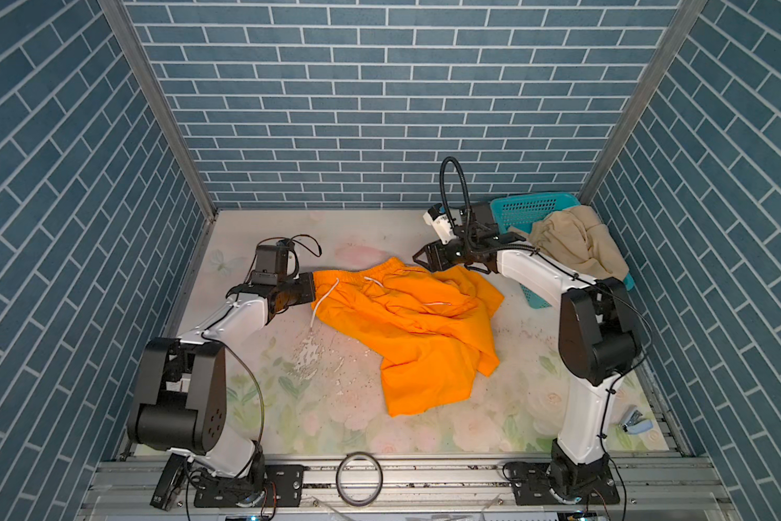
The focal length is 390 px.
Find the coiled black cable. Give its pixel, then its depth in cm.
(373, 497), 73.3 cm
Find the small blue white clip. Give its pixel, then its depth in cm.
(635, 424), 80.9 cm
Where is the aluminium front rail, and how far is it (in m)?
(405, 508), 0.734 m
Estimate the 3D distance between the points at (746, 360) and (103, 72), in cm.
137.7
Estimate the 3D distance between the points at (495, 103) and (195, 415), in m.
0.94
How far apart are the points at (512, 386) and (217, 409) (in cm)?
66.1
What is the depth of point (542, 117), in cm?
102.7
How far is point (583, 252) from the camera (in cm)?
104.0
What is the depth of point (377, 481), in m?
0.75
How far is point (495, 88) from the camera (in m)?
0.97
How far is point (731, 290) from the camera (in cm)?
72.8
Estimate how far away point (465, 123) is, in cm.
105.0
